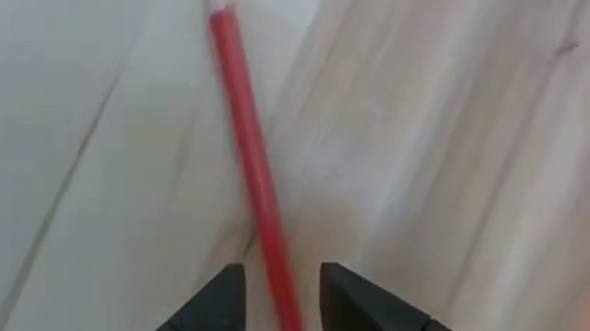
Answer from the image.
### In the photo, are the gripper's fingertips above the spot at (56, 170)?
No

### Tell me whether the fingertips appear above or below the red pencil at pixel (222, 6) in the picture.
Below

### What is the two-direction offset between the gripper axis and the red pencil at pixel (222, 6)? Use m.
Left: 0.015 m and up: 0.062 m

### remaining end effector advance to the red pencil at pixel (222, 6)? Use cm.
~4.8 cm

